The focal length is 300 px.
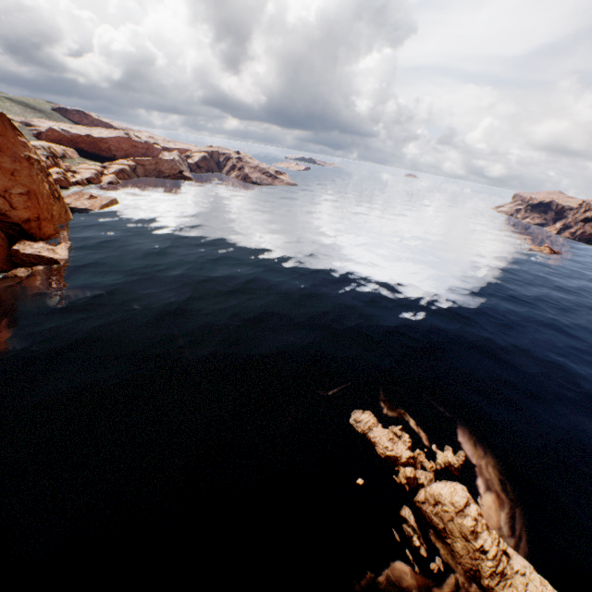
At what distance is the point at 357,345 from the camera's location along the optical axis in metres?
37.0

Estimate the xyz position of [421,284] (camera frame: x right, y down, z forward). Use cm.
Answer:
(2436, -225, 5753)

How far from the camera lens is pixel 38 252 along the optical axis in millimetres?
42375

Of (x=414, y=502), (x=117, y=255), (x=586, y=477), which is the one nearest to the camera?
(x=414, y=502)

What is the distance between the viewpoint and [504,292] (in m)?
60.1

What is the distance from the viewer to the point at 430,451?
2512 cm

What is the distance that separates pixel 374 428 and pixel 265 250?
4362cm

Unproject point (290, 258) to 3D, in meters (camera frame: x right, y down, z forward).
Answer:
(-1.02, -7.52, 59.44)

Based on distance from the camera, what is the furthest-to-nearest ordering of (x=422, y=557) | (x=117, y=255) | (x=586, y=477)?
1. (x=117, y=255)
2. (x=586, y=477)
3. (x=422, y=557)

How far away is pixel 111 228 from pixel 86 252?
41.6ft

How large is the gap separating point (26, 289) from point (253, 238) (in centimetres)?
4053

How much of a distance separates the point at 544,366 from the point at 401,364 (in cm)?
2055

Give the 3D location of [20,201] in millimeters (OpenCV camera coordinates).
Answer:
(-42504, -14644, 45719)

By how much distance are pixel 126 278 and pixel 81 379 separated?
20146mm

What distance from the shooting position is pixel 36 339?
29922 millimetres

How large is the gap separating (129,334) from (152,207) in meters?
55.0

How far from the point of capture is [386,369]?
33625mm

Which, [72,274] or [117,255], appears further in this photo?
[117,255]

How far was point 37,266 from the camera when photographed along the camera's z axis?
42250 millimetres

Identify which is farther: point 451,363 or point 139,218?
point 139,218

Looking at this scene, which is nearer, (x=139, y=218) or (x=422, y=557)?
(x=422, y=557)

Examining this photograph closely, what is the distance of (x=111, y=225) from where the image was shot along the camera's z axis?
2411 inches

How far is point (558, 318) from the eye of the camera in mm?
52781
